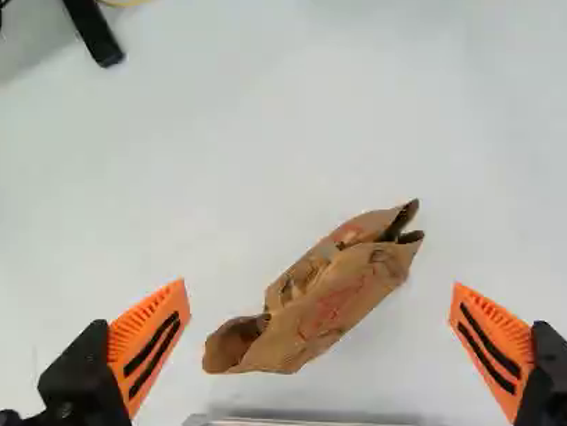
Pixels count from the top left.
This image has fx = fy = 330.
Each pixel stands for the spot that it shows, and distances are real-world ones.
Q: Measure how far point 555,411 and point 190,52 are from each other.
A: A straight line from point 555,411 to point 190,52 would be 968 millimetres long.
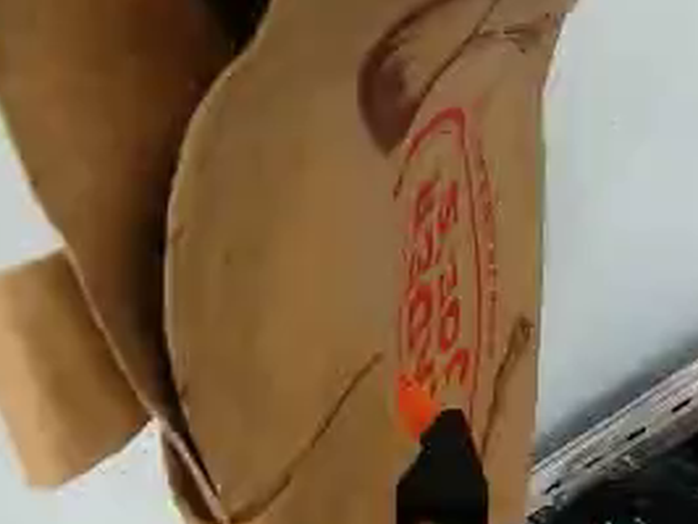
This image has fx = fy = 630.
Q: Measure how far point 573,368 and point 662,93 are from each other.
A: A straight line from point 573,368 to point 662,93 would be 298 millimetres long.
